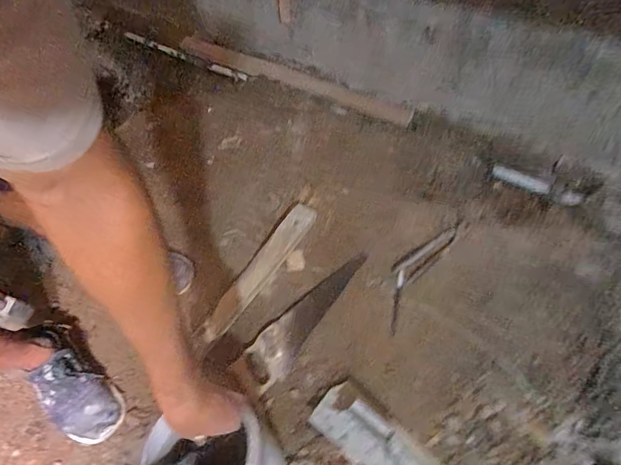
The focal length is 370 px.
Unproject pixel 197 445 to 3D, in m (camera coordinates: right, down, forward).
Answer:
(-0.185, 0.346, 0.588)

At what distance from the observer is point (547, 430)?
28.90 inches

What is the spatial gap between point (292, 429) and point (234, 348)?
195 millimetres

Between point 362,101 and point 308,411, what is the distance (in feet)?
3.24

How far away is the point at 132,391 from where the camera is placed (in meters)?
0.75

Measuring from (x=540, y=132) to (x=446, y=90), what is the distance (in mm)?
312

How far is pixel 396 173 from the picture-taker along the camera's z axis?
4.038ft

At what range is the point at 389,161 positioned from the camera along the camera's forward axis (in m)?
1.25

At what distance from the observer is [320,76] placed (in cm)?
130.3

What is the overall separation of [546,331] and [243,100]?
3.475 ft

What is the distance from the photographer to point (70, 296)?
0.84 meters

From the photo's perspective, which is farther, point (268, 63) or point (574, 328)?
point (268, 63)

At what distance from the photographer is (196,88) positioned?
1231 mm

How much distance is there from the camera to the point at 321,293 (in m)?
0.87

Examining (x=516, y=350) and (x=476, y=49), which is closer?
(x=516, y=350)

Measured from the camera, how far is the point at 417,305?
0.86m

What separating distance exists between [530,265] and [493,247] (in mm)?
86

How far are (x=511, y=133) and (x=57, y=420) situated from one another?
1461mm

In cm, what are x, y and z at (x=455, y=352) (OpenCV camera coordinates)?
(29.6, 24.9, 80.2)

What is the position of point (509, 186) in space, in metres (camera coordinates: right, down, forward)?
(0.595, -0.141, 1.195)

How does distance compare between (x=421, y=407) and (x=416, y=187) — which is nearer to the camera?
(x=421, y=407)

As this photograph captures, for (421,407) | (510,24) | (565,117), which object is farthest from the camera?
(565,117)

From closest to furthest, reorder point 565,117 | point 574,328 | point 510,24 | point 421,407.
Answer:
point 421,407, point 574,328, point 510,24, point 565,117
